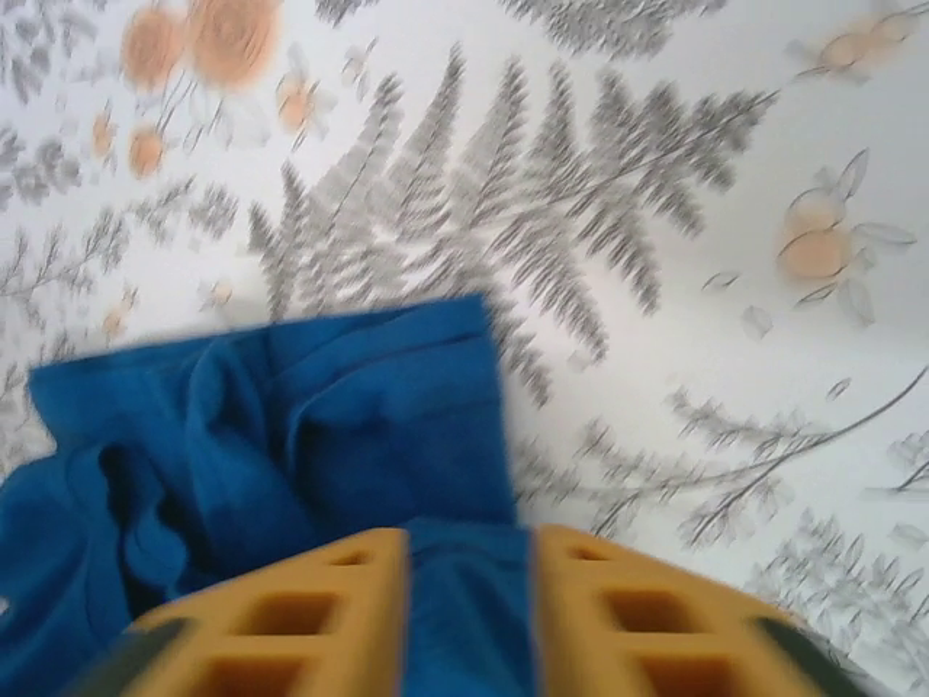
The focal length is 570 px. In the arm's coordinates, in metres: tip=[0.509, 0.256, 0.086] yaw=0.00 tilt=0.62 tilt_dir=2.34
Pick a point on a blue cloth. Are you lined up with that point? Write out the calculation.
Blue cloth: at (214, 458)
Where the gripper would land if lowered straight down: (577, 469)
Error right in the picture ≈ -0.098 m
Error up in the picture ≈ 0.000 m
Picture right, in the arm's axes = (cos(yaw), sin(yaw)) = (cos(0.00), sin(0.00)) = (1.000, 0.000)
Picture up, in the arm's axes = (-sin(yaw), cos(yaw)) = (0.000, 1.000)
Move = error right × picture right + error up × picture up = -0.098 × (1.000, 0.000) + 0.000 × (0.000, 1.000) = (-0.098, 0.000) m
New position = tip + move = (0.509, 0.256) + (-0.098, 0.000) = (0.411, 0.256) m
Length of the move = √((-0.098)² + 0.000²) = 0.098 m
Lined up (within 0.02 m)? 0.098 ≥ 0.02, so no
